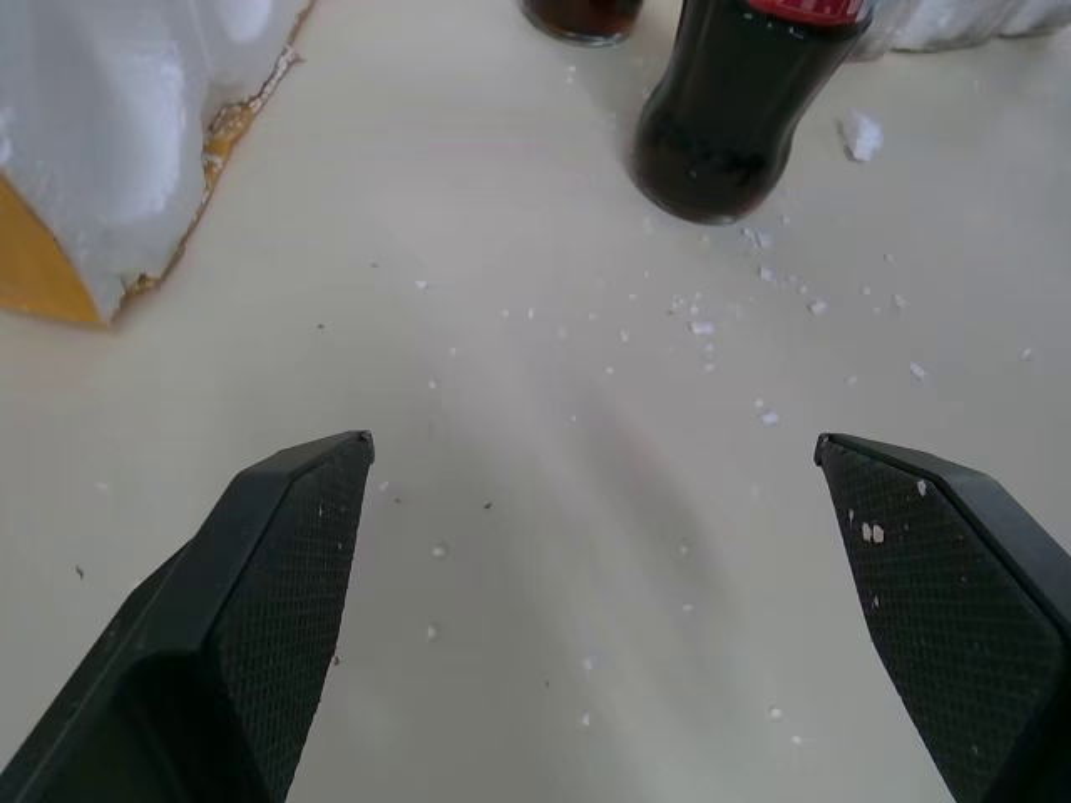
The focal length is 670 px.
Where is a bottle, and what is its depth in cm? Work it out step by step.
Position in the image: (596, 24)
Edge pixels: (534, 23), (633, 23)
Apparent size = 633 - 534 = 99 px
Actual size ≈ 4.5 cm
Distance = focal length * actual size / apparent size = 670 * 4.5 / 99 = 30.5 cm
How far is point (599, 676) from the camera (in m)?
0.155
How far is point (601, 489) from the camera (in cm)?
18.1
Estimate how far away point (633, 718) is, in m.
0.151
